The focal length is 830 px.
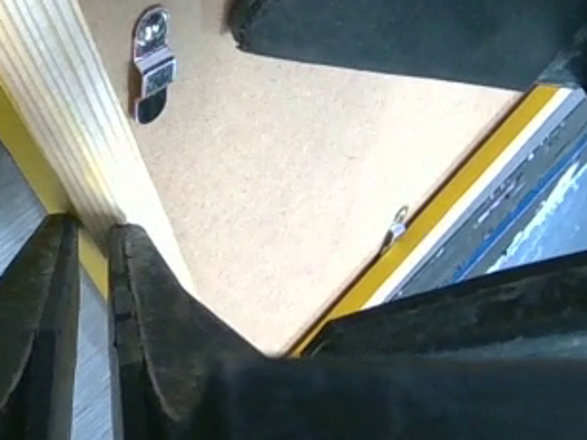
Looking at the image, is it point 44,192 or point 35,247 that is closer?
point 35,247

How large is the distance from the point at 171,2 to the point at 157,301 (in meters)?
0.067

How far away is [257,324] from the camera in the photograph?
27.6 cm

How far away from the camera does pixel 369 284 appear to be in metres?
0.335

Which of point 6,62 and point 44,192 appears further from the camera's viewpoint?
point 44,192

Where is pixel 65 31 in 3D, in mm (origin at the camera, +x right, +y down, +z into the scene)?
(-33, -27, 115)

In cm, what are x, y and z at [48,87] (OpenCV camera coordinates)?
(-3.6, -2.0, 11.9)

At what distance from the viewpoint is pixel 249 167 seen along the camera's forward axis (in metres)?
0.208

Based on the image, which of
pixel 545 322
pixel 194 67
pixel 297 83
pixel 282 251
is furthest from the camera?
pixel 282 251

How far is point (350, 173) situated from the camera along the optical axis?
10.31 inches

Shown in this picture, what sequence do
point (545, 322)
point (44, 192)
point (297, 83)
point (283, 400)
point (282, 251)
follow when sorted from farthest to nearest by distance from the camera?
point (282, 251) → point (297, 83) → point (44, 192) → point (545, 322) → point (283, 400)

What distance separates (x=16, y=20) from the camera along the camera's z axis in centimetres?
10.6

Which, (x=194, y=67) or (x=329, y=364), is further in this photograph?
(x=194, y=67)

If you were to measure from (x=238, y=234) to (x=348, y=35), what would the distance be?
0.081 meters

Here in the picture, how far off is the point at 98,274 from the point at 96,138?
4.0cm

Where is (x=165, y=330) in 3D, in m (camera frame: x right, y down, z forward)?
(-0.014, 0.012, 0.091)

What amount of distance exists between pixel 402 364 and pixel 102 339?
0.601ft

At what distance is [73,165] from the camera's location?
0.440ft

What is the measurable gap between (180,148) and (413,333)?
85 mm

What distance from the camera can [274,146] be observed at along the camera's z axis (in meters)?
0.211

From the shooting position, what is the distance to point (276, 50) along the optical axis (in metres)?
0.159

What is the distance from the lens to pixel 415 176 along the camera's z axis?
31.4cm
